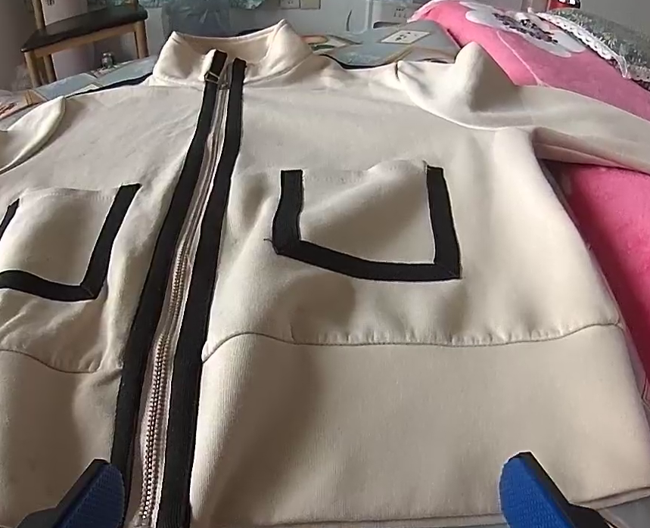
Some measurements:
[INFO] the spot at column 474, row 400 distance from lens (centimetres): 21
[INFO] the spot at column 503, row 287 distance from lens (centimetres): 27
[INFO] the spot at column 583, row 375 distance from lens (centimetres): 21
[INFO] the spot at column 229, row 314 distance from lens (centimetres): 24
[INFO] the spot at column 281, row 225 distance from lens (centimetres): 29
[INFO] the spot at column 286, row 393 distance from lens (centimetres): 21
